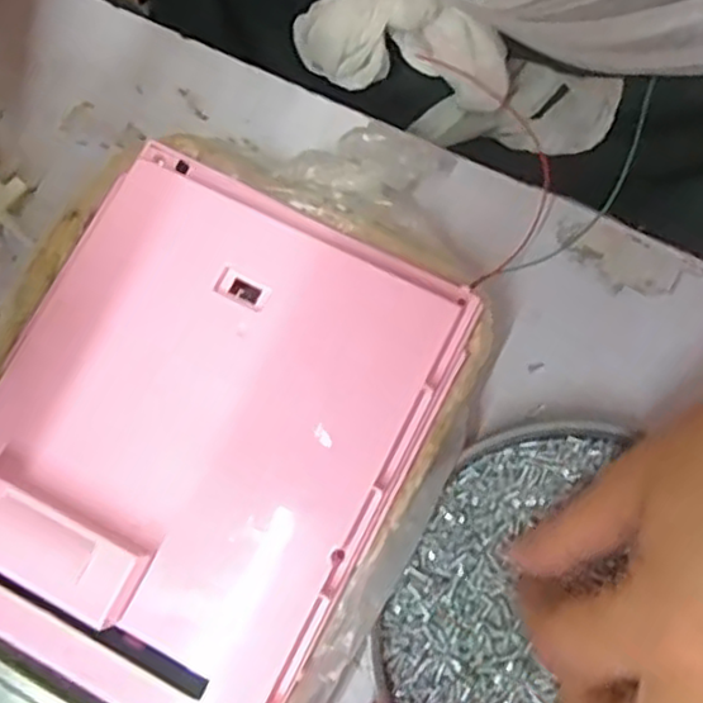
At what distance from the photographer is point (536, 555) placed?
0.927 feet

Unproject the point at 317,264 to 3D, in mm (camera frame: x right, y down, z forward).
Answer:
(-11, -29, 271)

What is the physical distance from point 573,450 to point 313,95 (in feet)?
0.567

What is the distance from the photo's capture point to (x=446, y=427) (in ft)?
0.900

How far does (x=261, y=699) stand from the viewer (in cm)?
24.3

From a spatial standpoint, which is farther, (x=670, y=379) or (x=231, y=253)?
(x=670, y=379)

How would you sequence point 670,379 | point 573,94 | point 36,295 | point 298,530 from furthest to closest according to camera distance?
point 573,94 > point 670,379 > point 36,295 > point 298,530

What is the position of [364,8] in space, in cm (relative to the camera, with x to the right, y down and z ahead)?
(0.5, -13.9, 33.3)

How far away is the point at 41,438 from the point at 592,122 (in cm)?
27.8

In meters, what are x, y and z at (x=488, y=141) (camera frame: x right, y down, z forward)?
(0.064, -0.099, 0.391)

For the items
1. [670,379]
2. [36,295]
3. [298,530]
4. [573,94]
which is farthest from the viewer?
[573,94]

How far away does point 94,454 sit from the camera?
0.845 feet

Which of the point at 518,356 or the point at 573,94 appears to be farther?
the point at 573,94

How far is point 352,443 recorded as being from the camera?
0.839 feet

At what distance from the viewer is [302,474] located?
0.255m

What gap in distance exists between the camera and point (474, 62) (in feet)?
1.130

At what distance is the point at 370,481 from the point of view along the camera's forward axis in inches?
9.95

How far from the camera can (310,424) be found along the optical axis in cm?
25.8

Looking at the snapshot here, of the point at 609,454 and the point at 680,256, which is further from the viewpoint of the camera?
the point at 680,256

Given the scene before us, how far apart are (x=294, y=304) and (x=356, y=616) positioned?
99 mm

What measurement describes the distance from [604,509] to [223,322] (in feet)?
0.429

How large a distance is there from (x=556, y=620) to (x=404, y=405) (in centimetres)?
7.6

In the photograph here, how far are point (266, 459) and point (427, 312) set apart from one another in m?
0.069
